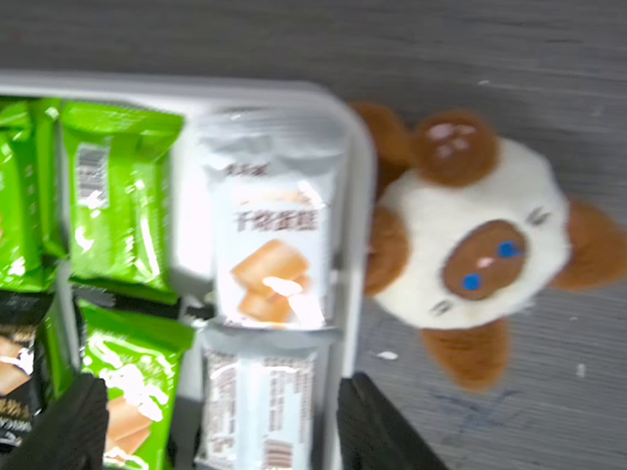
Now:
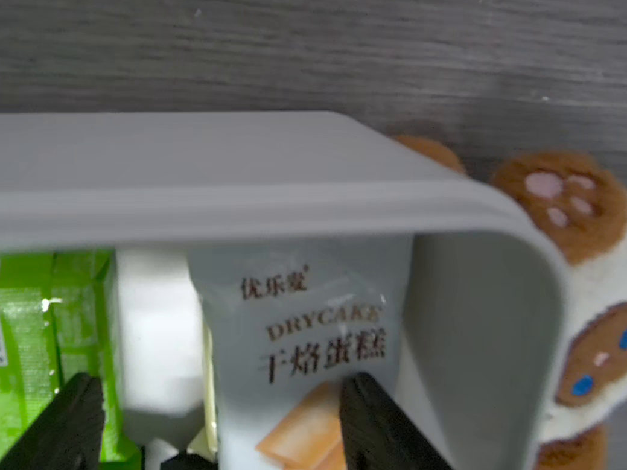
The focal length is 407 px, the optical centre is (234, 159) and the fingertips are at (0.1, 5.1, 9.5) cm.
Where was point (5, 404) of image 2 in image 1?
[103, 232]
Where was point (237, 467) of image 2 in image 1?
[221, 287]
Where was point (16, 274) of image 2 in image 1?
[117, 157]
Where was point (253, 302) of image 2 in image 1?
[231, 178]
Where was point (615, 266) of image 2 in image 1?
[491, 191]
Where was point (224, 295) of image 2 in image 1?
[216, 171]
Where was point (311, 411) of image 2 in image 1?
[266, 255]
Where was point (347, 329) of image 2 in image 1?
[291, 206]
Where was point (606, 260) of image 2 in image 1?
[482, 186]
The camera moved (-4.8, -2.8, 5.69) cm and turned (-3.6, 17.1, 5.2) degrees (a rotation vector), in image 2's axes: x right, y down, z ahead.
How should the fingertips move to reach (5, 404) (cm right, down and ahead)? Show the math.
Match in image 1: (103, 232)
Lens distortion: small
Corrected for the turn = (103, 232) rotated by (3.6, -17.1, -5.2) degrees = (-40, 234)
Parallax in y = 234 − 404 = -170 px
Pixels from centre = 234 − 159 = 75 px
Depth = (focal length × move down − pixels from centre × move ahead) / parallax = (407 × (-2.8) − 75 × 5.69) / (-170) = (-1139.6 − 426.75) / (-170) = -1566.35 / (-170) = 9.2 cm
Right of the camera ≈ -5.2 cm
Down from the camera ≈ 5.2 cm
From the fingertips = (right, down, depth) − fingertips = (-5.2, 5.2, 9.2) − (0.1, 5.1, 9.5) = (-5.3, 0.1, -0.3) cm
Would the fingertips close on that exact spot? no
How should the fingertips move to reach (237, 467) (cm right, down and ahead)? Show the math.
Match in image 1: (221, 287)
Lens distortion: small
Corrected for the turn = (221, 287) rotated by (3.6, -17.1, -5.2) degrees = (107, 271)
Parallax in y = 271 − 467 = -196 px
Pixels from centre = 271 − 159 = 112 px
Depth = (focal length × move down − pixels from centre × move ahead) / parallax = (407 × (-2.8) − 112 × 5.69) / (-196) = (-1139.6 − 637.28) / (-196) = -1776.88 / (-196) = 9.1 cm
Right of the camera ≈ 0.1 cm
Down from the camera ≈ 6.4 cm
From the fingertips = (right, down, depth) − fingertips = (0.1, 6.4, 9.1) − (0.1, 5.1, 9.5) = (0.0, 1.3, -0.4) cm
Would the fingertips close on that exact spot? maybe
